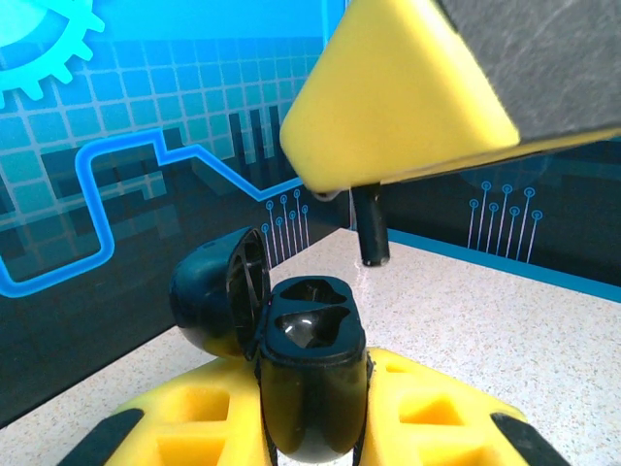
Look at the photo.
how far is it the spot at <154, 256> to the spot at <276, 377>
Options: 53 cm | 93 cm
53 cm
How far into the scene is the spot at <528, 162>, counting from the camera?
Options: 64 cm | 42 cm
64 cm
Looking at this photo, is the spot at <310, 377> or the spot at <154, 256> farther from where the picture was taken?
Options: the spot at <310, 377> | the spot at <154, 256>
the spot at <154, 256>
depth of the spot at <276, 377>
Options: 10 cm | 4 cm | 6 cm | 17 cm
6 cm
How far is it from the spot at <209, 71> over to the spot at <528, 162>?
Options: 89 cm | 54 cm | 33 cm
54 cm
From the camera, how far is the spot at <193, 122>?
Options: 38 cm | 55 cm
55 cm
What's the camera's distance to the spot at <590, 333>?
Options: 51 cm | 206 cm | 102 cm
51 cm
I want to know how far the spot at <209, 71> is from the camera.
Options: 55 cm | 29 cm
55 cm
